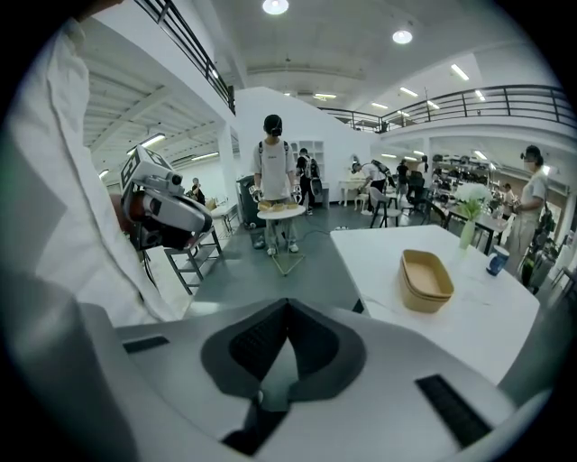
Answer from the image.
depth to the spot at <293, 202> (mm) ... 1387
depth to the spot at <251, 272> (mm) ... 1572
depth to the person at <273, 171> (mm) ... 1309
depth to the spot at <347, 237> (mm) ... 556
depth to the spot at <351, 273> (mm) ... 359
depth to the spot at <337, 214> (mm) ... 3129
